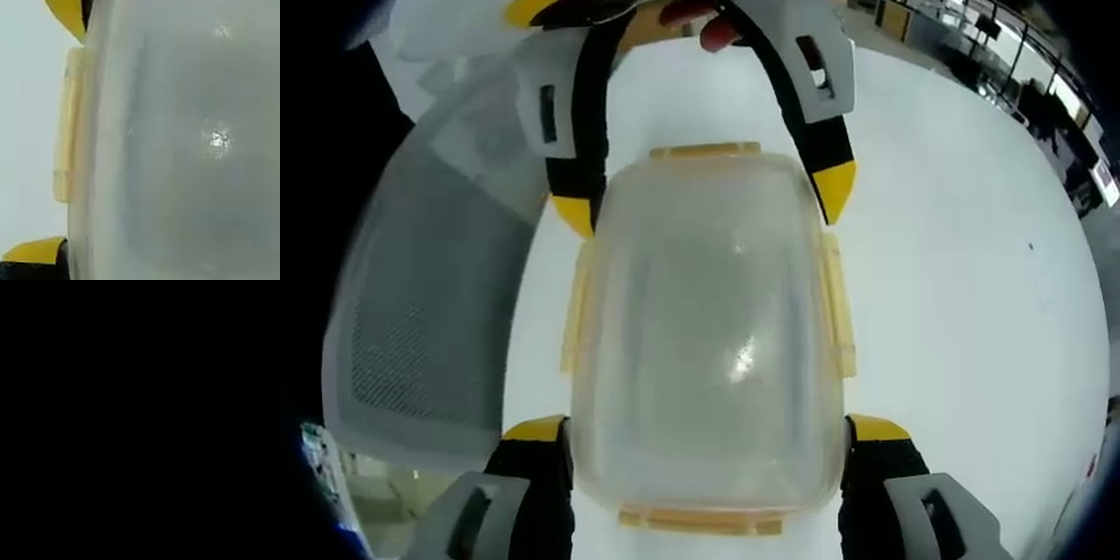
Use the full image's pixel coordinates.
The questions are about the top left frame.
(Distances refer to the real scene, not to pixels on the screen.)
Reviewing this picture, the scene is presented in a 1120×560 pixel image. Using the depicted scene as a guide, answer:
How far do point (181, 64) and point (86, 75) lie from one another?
4.6cm

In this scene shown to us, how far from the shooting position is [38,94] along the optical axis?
21.0 centimetres

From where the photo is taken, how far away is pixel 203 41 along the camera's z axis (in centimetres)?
13.0

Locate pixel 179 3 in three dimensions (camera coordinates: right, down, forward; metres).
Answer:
(0.018, -0.068, 0.133)

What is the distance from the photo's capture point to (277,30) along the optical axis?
118 mm

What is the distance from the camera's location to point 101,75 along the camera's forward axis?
0.139 meters

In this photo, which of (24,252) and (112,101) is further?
(112,101)

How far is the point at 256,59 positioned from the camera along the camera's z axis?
0.122 meters

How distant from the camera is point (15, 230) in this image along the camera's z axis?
205 mm

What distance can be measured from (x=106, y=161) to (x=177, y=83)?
0.049 m

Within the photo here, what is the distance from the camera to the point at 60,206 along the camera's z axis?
19.5 centimetres

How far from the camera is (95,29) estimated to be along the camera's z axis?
5.36 inches

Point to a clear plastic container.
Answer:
(210, 146)

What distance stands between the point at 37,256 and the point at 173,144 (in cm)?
7.7

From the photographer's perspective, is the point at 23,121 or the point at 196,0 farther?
the point at 23,121

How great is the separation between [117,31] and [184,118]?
56mm

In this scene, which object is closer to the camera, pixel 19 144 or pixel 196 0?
pixel 196 0

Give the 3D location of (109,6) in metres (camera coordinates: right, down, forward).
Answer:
(-0.019, -0.067, 0.138)
